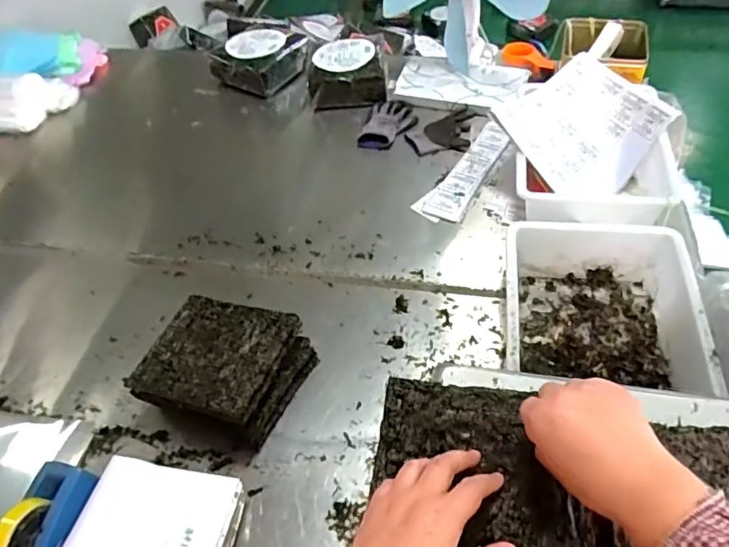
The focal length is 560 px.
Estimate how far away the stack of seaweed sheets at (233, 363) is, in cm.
85.5
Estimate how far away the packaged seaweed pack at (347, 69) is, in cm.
138.9
